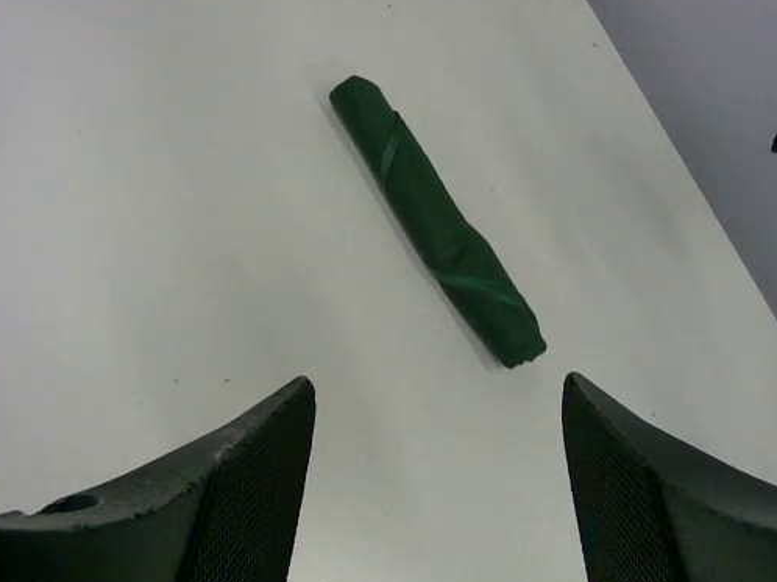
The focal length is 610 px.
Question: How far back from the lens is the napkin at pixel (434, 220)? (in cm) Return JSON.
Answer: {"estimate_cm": 46.2}

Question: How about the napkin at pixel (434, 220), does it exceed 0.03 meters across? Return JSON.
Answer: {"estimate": true}

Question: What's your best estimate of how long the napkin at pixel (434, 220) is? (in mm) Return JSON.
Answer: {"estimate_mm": 256}

